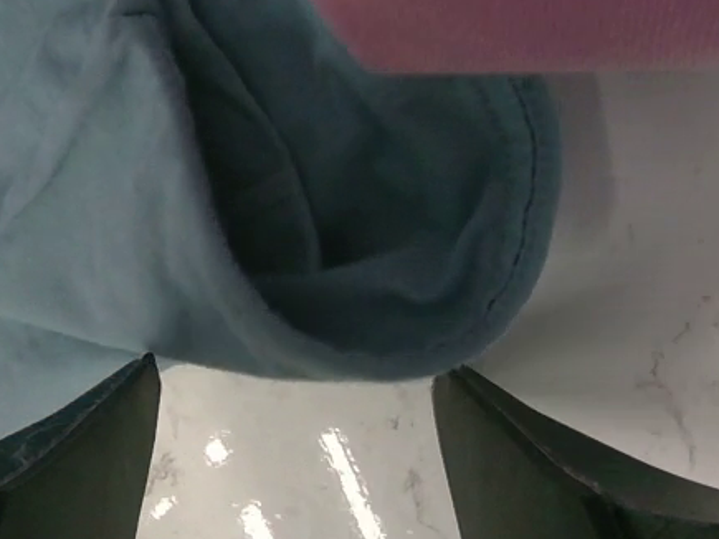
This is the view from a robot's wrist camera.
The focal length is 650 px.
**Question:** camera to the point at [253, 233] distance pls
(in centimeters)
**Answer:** 13.9 centimetres, roughly.

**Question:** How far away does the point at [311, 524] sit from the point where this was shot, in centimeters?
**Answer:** The point at [311, 524] sits about 21.2 centimetres away.

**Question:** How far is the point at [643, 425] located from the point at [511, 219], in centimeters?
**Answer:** Roughly 5.8 centimetres in a straight line.

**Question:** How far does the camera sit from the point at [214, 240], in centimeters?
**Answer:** The depth is 12.5 centimetres.

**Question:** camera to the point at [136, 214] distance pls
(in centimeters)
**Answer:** Roughly 13.7 centimetres.

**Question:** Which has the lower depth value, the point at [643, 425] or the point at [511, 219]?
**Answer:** Should be the point at [511, 219].

